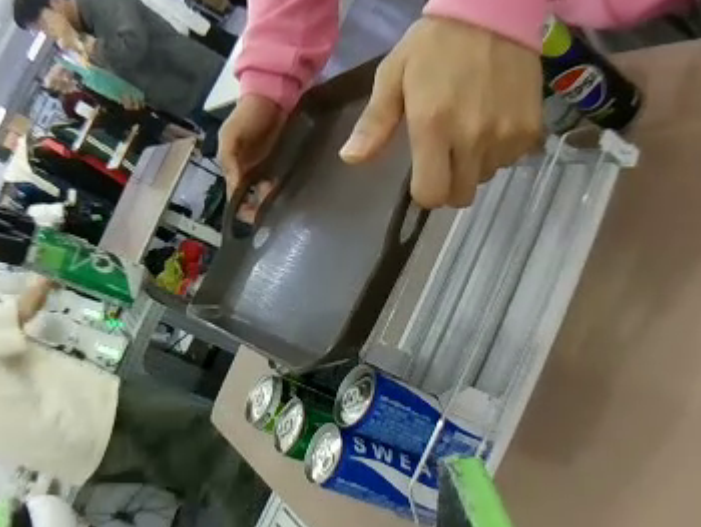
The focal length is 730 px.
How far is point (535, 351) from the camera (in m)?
0.600
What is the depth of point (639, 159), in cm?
58.4
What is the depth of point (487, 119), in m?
0.411
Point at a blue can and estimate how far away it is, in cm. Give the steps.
Position in the image: (359, 467)
Endpoints: (364, 501), (386, 442)
Span in pixels = sqrt((386 - 364)**2 + (501 - 442)**2) = 63 px
Physical span ~ 5.1 cm
Depth = focal length * physical span / span in pixels = 730 * 5.1 / 63 = 59.1 cm
